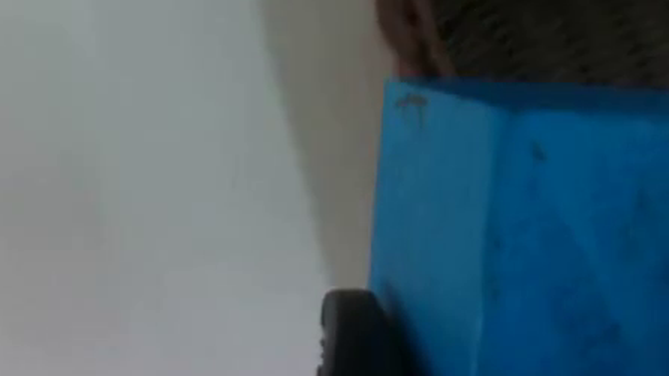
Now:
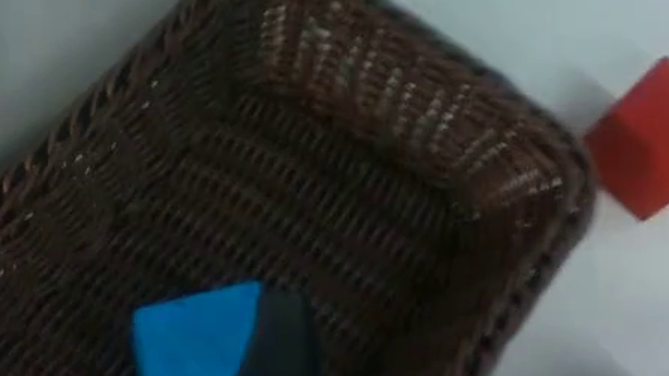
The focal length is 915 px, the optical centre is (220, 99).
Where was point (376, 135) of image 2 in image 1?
out of view
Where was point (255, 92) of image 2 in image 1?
out of view
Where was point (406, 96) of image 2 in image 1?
out of view
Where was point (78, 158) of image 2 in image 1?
out of view
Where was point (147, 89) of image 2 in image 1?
out of view
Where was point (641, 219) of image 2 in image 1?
out of view
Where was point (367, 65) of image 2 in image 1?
out of view
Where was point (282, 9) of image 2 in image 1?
out of view
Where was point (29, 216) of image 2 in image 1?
out of view
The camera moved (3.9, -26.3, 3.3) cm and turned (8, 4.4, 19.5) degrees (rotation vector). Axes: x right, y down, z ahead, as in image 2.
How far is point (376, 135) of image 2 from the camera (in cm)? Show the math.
Same point in image 1: out of view, so can't triangulate
Depth by eye ≈ 43.7 cm
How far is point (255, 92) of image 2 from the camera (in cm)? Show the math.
Same point in image 1: out of view, so can't triangulate
Depth by eye ≈ 44.8 cm
